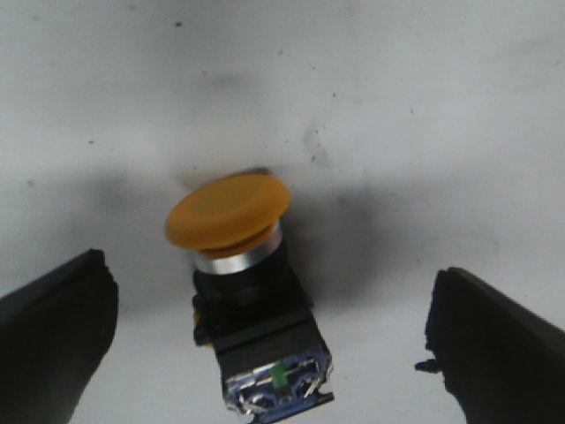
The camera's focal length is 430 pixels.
From the viewpoint of this photo, the yellow cap is 12.8 centimetres away.
Physically, the yellow cap is about 4.0 centimetres in length.
